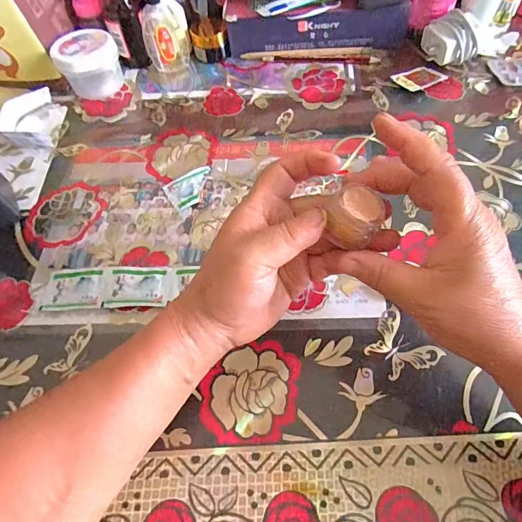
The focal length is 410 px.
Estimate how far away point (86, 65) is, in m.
0.441
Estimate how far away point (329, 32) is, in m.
0.477
